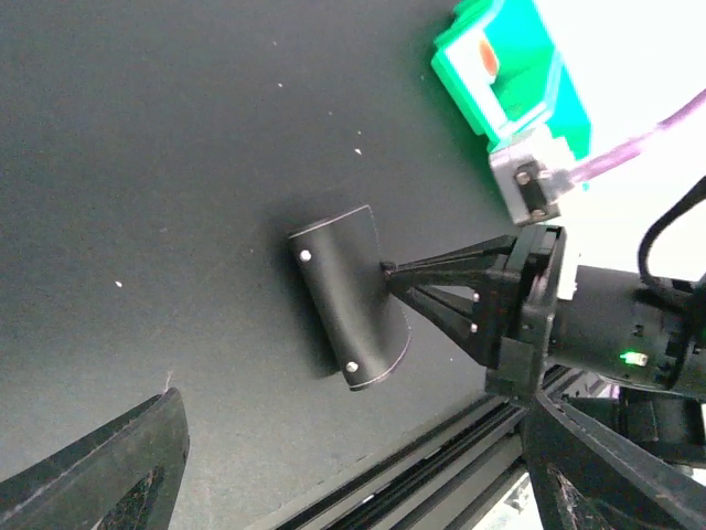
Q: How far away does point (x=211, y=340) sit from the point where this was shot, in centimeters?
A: Estimated at 23.5 centimeters.
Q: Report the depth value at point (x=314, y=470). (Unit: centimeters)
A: It's roughly 26.6 centimeters from the lens.
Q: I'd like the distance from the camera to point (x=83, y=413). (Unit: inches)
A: Close to 7.4 inches.
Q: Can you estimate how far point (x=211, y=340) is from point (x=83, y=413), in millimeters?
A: 67 millimeters or so.
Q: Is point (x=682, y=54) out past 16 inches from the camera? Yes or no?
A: Yes
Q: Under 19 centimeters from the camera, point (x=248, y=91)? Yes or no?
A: No
